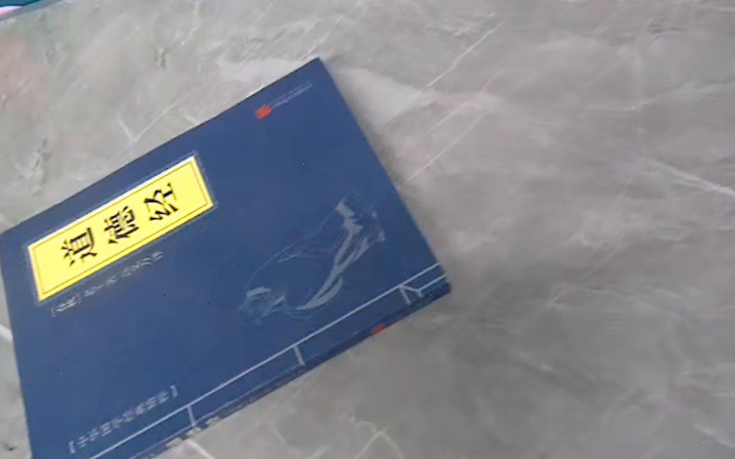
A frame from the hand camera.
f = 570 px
I want to know how far the blue book at (217, 276) is from the camera. Answer in a sentence.
The range from the camera to the blue book at (217, 276) is 9.8 in.
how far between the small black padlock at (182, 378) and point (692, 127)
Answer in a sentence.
I can't tell, because I don't see any small black padlock.
